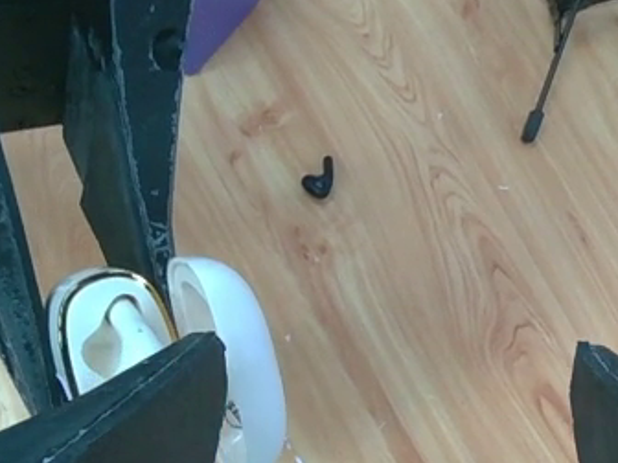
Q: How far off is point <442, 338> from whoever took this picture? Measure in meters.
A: 0.467 meters
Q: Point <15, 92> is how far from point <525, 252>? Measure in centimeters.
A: 36.2 centimeters
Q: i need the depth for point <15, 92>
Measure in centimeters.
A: 20.5 centimeters
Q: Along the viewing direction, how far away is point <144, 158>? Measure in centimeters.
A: 17.8 centimeters
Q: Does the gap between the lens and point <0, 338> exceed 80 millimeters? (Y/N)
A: Y
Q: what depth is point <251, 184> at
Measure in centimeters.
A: 48.9 centimeters
